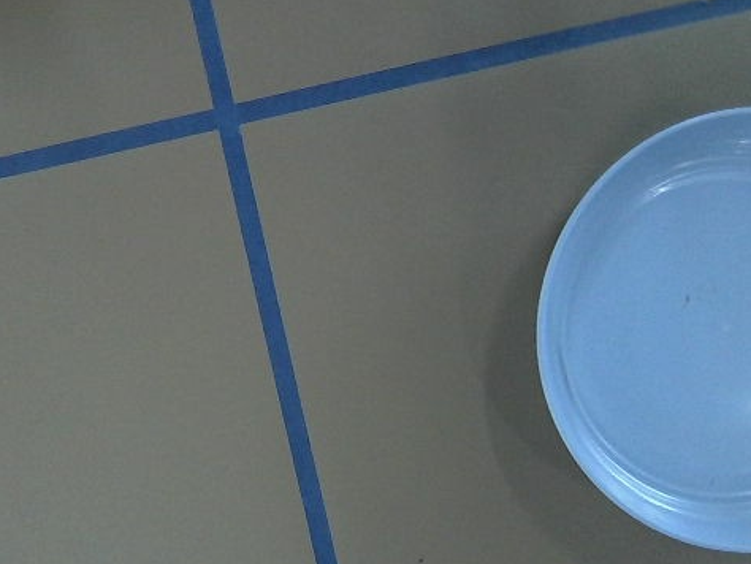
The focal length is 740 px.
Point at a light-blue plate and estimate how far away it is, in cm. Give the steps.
Position in the image: (661, 316)
Edge pixels: (659, 133), (659, 529)
Span in the image = 529 − 133 = 396 px
Physical span ≈ 18.1 cm
Depth = focal length × physical span ÷ span in the image = 740 × 18.1 ÷ 396 = 33.8 cm
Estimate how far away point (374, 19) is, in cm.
34.9
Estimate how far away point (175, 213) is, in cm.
35.2
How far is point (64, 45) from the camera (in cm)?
34.9
